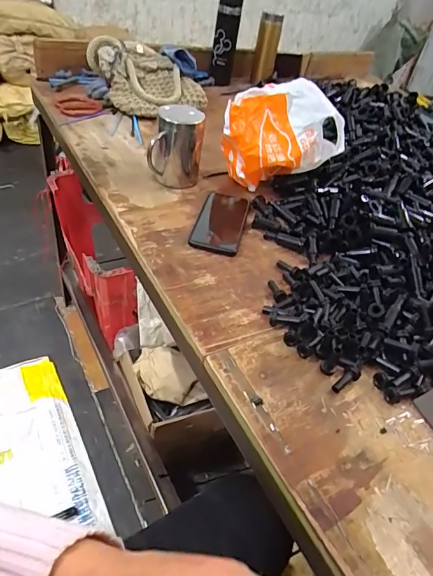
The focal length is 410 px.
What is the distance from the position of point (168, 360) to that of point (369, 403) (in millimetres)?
611

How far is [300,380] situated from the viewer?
18.25 inches

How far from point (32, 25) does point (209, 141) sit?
1451 millimetres

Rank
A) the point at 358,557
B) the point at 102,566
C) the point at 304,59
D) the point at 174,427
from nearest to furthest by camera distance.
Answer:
the point at 102,566
the point at 358,557
the point at 174,427
the point at 304,59

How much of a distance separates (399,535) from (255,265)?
0.36 m

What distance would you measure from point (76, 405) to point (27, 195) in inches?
38.05

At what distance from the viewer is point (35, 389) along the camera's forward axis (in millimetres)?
1187

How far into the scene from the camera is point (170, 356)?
0.99 meters

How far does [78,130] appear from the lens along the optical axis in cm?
82.1

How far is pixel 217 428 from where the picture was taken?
100.1 centimetres

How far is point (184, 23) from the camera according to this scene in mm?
2404

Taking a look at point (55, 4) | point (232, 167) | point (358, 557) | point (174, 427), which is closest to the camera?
point (358, 557)

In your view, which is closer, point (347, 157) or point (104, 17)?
point (347, 157)

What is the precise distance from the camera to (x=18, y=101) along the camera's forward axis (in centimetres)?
189.4

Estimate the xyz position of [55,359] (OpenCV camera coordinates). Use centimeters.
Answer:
(-50.1, 22.3, 128.8)

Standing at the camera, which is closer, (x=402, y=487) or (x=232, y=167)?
(x=402, y=487)

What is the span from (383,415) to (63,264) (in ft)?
3.63

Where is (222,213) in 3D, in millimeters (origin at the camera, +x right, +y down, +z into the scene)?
(11, -139, 770)

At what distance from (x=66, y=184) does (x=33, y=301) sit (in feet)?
1.67

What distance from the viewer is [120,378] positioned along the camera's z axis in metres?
1.09

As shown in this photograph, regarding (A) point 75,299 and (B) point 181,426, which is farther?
(A) point 75,299

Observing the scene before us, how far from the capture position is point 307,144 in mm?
687

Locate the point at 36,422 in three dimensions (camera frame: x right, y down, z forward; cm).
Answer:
(-47.6, 35.7, 109.5)
